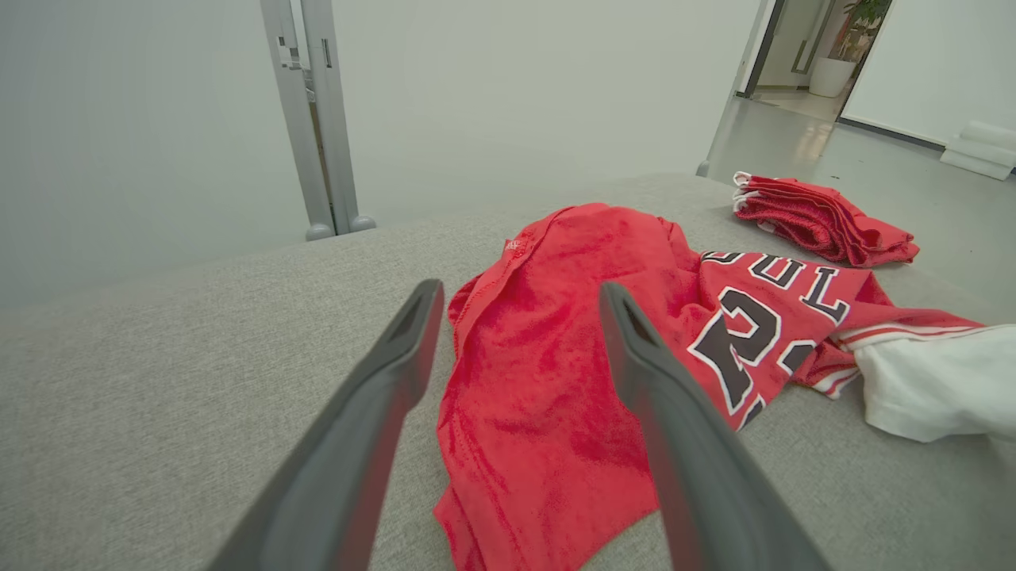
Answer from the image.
A string stretched from the red cloth seen at column 798, row 211 to the white sleeve seen at column 940, row 381 would measure 9.0 inches.
In real life, the red cloth seen at column 798, row 211 is about 7.5 inches long.
